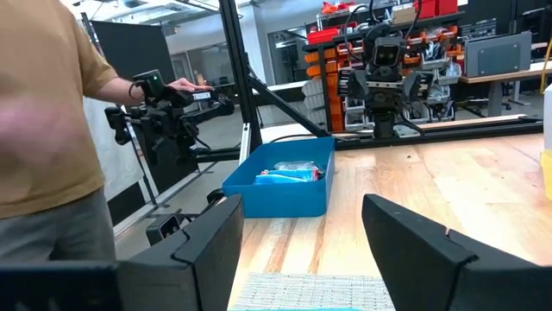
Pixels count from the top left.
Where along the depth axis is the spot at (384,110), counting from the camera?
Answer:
70.1 cm
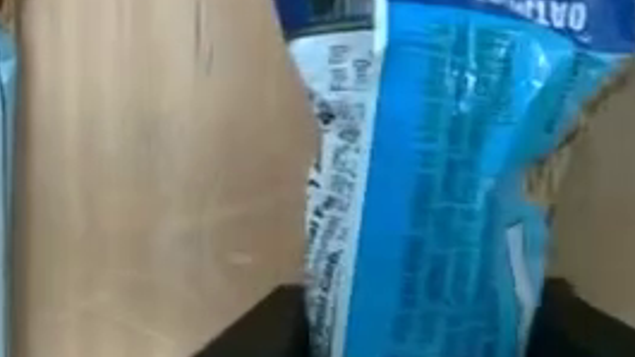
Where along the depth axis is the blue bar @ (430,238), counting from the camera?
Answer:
8.2 cm
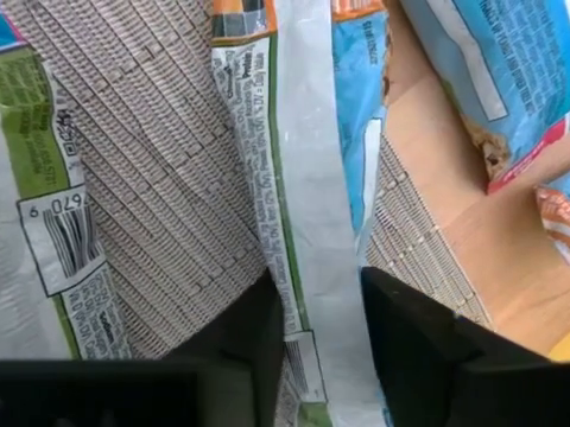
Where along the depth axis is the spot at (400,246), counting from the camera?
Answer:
12.8 cm
